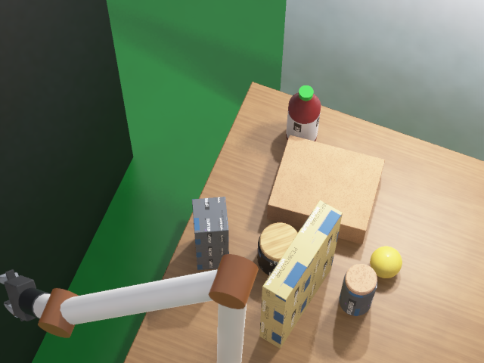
Q: Work out how far the box at (210,231) is from the camera's viewpoint.
A: 2.25 meters.
Q: How far is the bottle at (303,114) from where the picture was taken?
A: 2.43 meters.
Q: How far back from the lens is pixel (293,203)?
A: 2.42 meters.
Q: For the log: distance between the bottle at (303,114) and the box at (210,231)?
A: 0.35 meters.
Q: I'd like the distance from the camera to pixel (159,348).
A: 2.35 meters.
Q: When you look at this picture and think about how far things are from the camera, which would you say is nearer, pixel (390,100) or pixel (293,116)?
A: Pixel (293,116).
